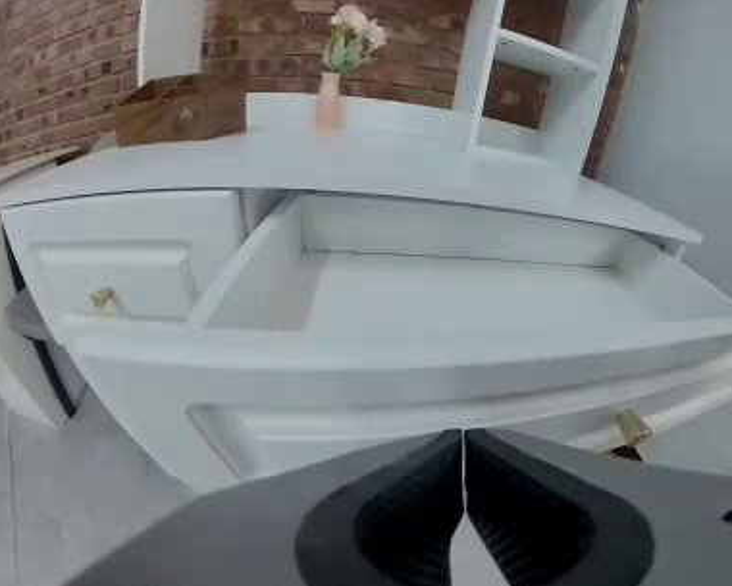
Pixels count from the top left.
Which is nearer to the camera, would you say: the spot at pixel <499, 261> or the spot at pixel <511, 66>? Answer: The spot at pixel <499, 261>.
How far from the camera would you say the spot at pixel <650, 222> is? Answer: Maybe 25.4 cm.
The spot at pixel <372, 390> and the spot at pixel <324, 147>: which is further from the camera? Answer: Farther: the spot at pixel <324, 147>
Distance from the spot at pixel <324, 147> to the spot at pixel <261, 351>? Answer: Approximately 35.0 cm.
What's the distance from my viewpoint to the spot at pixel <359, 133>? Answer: Its depth is about 58.5 cm.
